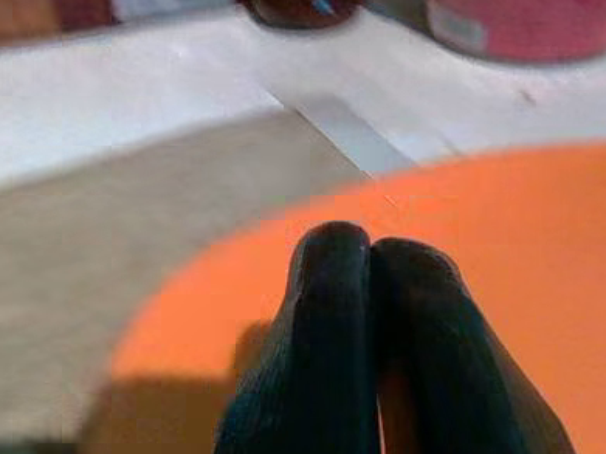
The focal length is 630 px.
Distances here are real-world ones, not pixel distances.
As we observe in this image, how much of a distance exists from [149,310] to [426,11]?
0.223 meters

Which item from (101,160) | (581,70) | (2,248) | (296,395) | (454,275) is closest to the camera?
(296,395)

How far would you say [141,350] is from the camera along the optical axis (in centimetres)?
16.4

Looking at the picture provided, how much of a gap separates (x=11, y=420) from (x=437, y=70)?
0.766 ft

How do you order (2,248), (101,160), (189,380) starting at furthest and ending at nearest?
1. (101,160)
2. (2,248)
3. (189,380)

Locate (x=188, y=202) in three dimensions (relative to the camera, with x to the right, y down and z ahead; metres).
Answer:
(-0.041, -0.009, 0.226)

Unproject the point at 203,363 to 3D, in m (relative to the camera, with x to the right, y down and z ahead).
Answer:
(-0.025, 0.035, 0.162)

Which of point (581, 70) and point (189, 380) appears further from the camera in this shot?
point (581, 70)

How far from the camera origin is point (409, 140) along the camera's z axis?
255 millimetres

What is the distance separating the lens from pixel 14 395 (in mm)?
168

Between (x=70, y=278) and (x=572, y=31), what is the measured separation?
0.779 feet

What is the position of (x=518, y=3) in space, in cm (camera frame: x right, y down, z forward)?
(9.6, -10.0, 27.6)

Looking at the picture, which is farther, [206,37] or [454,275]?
[206,37]

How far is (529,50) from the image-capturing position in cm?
29.0

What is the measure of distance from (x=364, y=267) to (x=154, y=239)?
138mm

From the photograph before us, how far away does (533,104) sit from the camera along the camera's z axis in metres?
0.275

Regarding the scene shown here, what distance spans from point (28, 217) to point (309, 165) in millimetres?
103

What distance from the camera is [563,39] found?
285mm

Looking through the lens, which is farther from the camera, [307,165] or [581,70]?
[581,70]

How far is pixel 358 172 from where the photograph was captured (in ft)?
0.772

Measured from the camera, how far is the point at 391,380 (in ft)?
0.251

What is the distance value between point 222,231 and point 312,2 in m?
0.162

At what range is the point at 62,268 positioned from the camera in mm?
203
